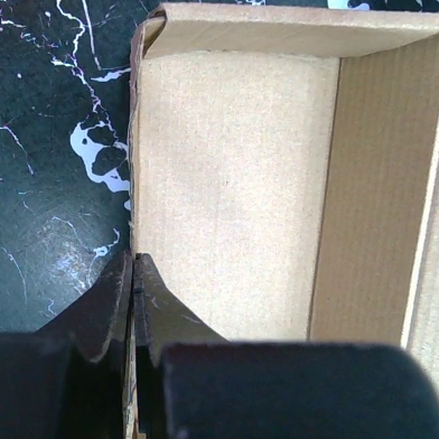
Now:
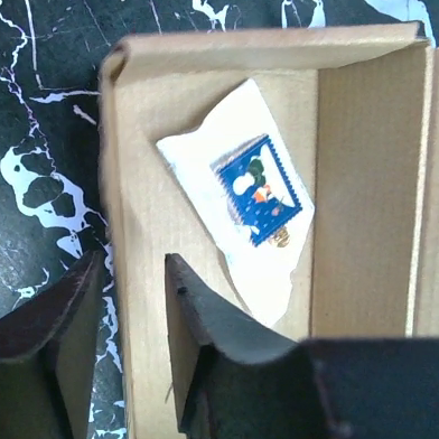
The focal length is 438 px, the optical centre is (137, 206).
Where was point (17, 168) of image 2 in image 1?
[84, 141]
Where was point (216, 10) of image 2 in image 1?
out of view
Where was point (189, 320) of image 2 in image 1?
on the gripper
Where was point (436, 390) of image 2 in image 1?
on the gripper
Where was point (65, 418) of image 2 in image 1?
on the gripper
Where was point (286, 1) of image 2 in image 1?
out of view
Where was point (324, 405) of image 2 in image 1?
on the gripper
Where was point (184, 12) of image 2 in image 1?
out of view
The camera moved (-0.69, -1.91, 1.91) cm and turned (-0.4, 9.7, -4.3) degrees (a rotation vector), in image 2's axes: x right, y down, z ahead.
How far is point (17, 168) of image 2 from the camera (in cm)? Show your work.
Same point in image 1: (84, 141)
Lens distortion: small
With the camera's turn undone = (84, 141) rotated by (0.4, -9.7, 4.3) degrees = (12, 129)
Parallax in y = 129 - 168 = -39 px
Pixels from centre = 129 - 206 = -77 px
Depth = (focal length × move down - pixels from centre × move ahead) / parallax = (438 × (-1.91) - (-77) × 1.91) / (-39) = (-836.58 - (-147.07)) / (-39) = -689.51 / (-39) = 17.7 cm
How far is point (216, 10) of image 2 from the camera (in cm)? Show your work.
Same point in image 1: out of view, so can't triangulate
Estimated depth ≈ 17.7 cm
